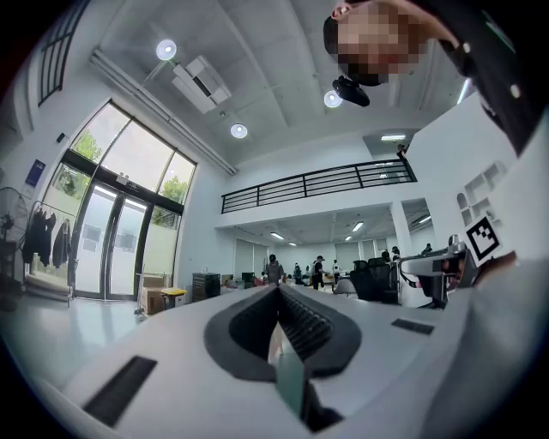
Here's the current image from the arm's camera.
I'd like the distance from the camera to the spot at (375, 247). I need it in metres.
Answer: 5.875 m.
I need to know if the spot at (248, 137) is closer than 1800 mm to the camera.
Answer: No.
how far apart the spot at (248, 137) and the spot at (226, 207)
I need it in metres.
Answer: 2.834 m.
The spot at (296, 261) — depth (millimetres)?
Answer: 6890 mm.
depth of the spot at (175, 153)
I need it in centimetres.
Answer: 318.6 cm.
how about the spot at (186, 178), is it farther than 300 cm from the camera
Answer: Yes.
